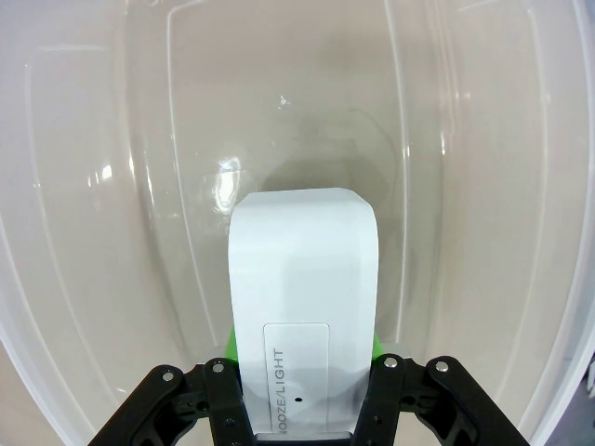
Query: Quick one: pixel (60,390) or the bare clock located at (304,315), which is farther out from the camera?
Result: Pixel (60,390).
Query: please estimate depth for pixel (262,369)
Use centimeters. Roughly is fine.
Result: 10 cm.
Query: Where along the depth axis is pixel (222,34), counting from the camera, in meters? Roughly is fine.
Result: 0.15 m.
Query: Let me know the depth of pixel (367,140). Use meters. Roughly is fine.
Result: 0.16 m.
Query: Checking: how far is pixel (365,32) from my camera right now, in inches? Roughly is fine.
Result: 6 in.
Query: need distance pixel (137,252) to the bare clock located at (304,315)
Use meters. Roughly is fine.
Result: 0.13 m.
